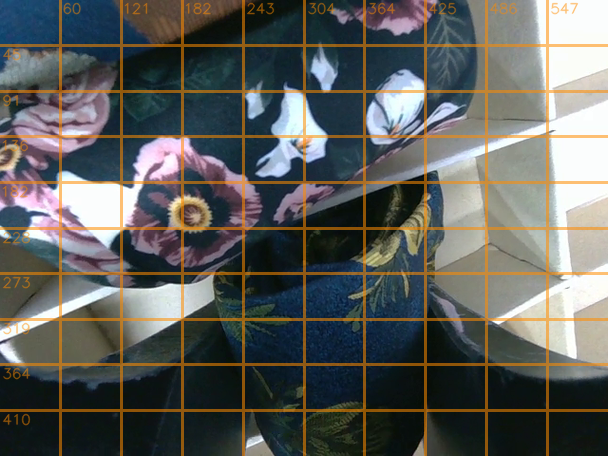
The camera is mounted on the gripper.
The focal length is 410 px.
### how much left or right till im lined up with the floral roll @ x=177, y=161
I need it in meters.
Left by 0.024 metres.

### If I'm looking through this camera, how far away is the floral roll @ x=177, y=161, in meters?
0.065 metres.

